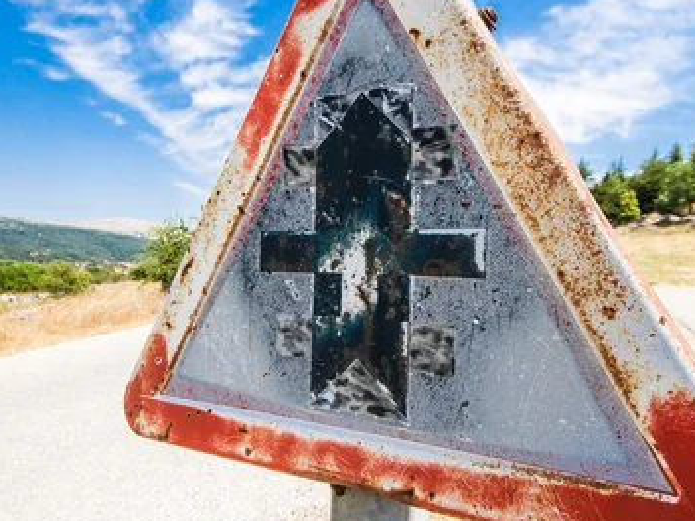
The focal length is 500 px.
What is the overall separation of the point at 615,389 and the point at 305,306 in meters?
0.49

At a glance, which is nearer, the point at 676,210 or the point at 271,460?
the point at 271,460

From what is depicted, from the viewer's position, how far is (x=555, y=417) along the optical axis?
2.25ft

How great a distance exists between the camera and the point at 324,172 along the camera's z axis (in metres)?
0.86

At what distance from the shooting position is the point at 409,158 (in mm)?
787

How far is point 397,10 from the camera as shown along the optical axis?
0.79m

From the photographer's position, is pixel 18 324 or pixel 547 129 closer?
pixel 547 129

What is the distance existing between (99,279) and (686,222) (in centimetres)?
4659

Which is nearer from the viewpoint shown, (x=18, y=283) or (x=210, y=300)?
(x=210, y=300)

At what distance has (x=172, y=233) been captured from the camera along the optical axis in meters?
16.9

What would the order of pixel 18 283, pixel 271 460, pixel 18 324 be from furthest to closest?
pixel 18 283 > pixel 18 324 > pixel 271 460

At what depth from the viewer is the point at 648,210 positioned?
1706 inches

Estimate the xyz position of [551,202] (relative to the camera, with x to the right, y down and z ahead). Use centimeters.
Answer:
(28, -8, 67)

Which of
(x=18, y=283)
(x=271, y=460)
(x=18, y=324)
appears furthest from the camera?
(x=18, y=283)

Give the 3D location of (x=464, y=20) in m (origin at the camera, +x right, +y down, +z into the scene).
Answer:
(0.18, -0.37, 0.74)

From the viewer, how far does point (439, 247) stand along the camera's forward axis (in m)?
0.76

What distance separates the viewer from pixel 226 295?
3.17 feet

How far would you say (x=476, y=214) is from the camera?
740 mm

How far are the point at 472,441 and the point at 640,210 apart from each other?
166 ft

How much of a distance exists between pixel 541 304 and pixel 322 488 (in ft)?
11.0

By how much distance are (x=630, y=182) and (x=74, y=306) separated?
46575 mm

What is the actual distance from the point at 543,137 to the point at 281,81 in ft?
1.59

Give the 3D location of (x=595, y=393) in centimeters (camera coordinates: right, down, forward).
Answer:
(34, 18, 67)
